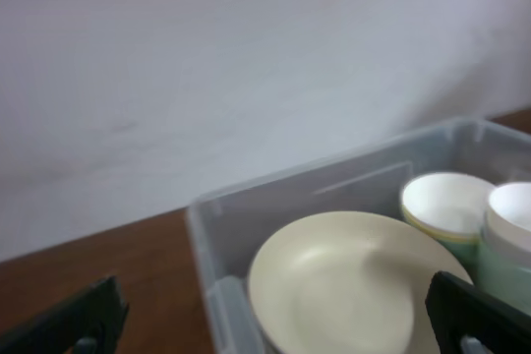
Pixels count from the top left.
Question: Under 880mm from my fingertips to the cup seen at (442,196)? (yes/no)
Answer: Yes.

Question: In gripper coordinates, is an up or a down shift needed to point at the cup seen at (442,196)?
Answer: Down.

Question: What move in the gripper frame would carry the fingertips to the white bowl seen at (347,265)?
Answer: 80mm to the right / 184mm down / 221mm forward.

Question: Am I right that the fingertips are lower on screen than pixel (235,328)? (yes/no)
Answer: No.

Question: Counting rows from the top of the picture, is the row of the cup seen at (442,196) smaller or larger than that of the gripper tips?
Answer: Smaller.

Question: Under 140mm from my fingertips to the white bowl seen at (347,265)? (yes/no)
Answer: No.

